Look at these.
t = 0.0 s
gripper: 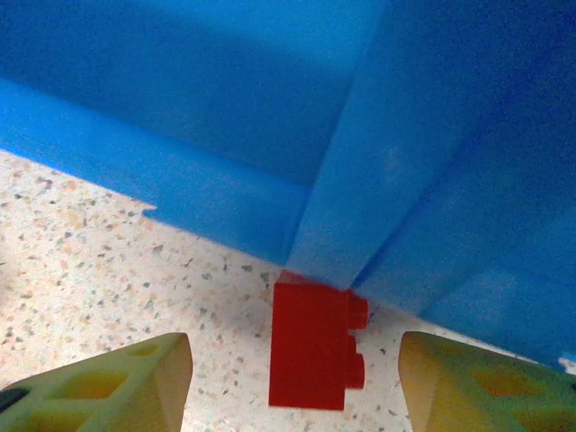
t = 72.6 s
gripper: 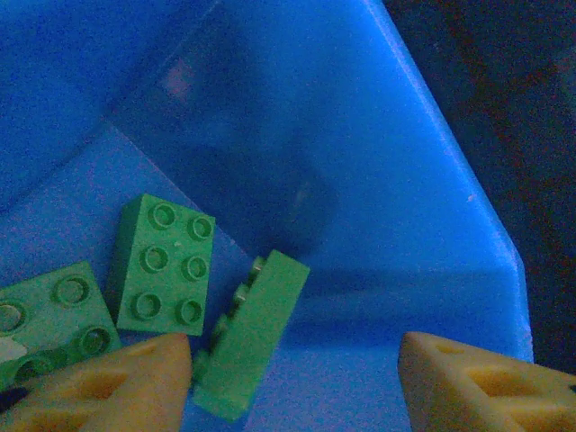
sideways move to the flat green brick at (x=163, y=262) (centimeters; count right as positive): -5
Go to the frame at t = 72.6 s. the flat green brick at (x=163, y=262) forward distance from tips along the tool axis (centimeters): 4
